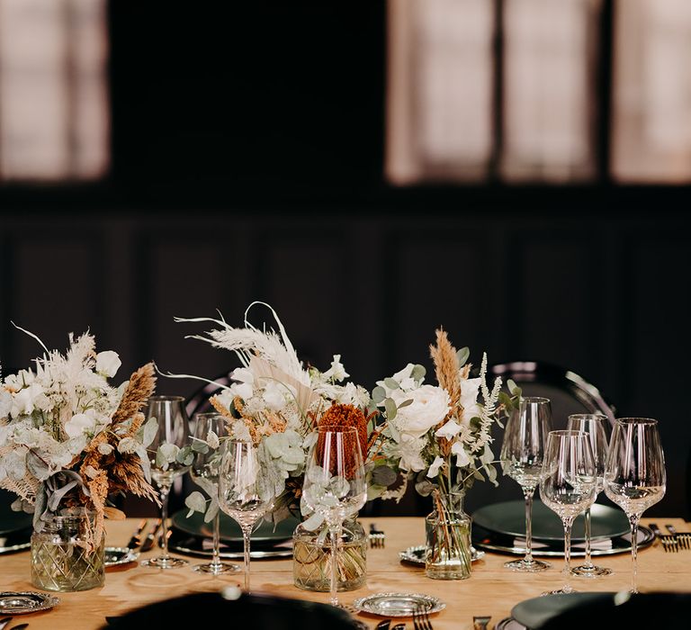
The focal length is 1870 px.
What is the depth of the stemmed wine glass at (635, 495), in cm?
247.7
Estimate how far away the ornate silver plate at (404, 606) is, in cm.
244.2
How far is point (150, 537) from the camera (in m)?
2.797
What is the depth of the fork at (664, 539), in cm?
276.9
